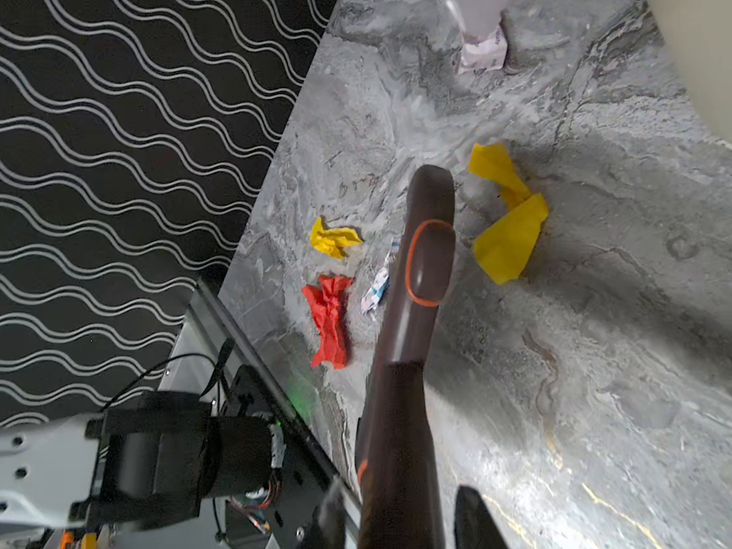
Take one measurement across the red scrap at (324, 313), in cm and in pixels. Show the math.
Physical size ≈ 7.7 cm
Opposite edges: (322, 363), (327, 276)
Size in the image = √((327 − 322)² + (363 − 276)²) = 87 px
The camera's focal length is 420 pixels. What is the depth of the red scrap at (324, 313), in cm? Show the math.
Depth = focal length × physical size / size in the image = 420 × 7.7 / 87 = 37.2 cm
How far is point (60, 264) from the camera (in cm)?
49.7
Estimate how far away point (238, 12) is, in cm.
52.0
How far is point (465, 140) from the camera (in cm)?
33.3
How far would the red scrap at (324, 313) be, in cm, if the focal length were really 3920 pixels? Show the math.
Depth = focal length × physical size / size in the image = 3920 × 7.7 / 87 = 346.9 cm
